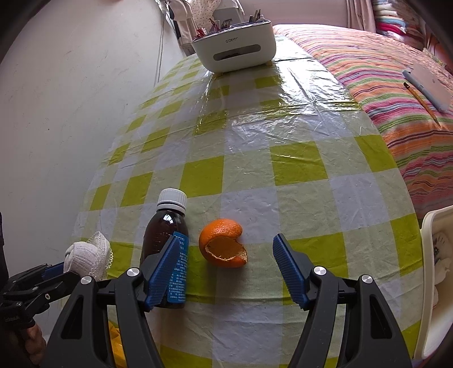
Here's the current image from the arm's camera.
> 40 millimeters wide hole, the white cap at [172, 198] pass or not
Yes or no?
Yes
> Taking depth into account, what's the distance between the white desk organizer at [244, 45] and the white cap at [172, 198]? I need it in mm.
372 millimeters
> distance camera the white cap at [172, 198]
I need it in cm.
16.1 centimeters
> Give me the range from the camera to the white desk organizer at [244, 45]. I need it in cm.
28.7 centimeters
